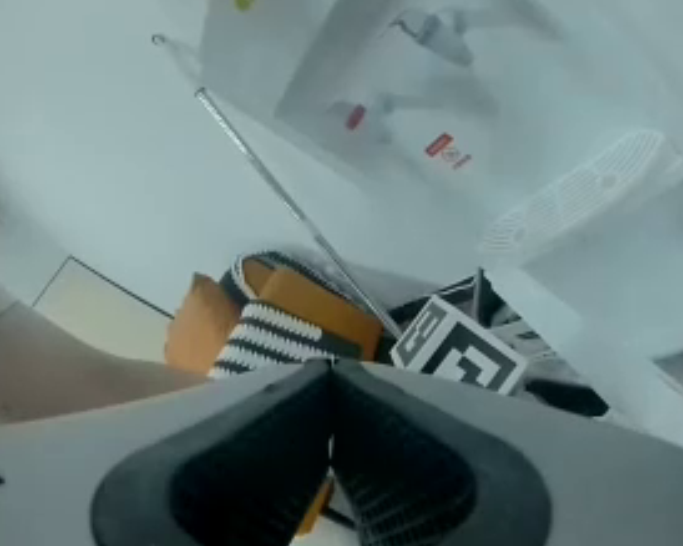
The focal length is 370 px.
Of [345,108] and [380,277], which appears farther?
[380,277]

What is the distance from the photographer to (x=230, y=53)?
0.32 metres

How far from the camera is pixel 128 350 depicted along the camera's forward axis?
271.1 centimetres

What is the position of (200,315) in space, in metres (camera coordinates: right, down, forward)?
(-0.462, 0.151, 1.226)

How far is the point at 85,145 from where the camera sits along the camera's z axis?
1.16 m

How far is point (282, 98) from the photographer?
34.9 cm

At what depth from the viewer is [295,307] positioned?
3.676 ft

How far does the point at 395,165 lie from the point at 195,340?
1.16 m

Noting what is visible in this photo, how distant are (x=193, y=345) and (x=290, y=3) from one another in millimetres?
1333

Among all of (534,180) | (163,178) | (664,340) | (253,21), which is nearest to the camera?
(253,21)

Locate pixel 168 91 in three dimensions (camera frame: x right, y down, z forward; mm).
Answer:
(-432, -431, 796)

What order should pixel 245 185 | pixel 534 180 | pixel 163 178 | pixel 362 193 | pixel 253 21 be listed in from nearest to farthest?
pixel 253 21
pixel 534 180
pixel 362 193
pixel 245 185
pixel 163 178

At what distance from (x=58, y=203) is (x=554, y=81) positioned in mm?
2384

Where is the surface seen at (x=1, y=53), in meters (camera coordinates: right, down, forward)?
(-1.204, -0.688, 0.880)

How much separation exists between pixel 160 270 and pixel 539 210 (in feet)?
6.55

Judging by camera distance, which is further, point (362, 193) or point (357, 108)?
point (362, 193)

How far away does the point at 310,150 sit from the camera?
40.8 centimetres

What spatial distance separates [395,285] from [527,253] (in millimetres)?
837

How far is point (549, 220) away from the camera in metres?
0.36

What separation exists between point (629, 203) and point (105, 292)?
329.9 centimetres

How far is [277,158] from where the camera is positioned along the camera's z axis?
879mm

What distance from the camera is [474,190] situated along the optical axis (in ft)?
1.36

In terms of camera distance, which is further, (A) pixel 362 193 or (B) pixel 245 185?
(B) pixel 245 185
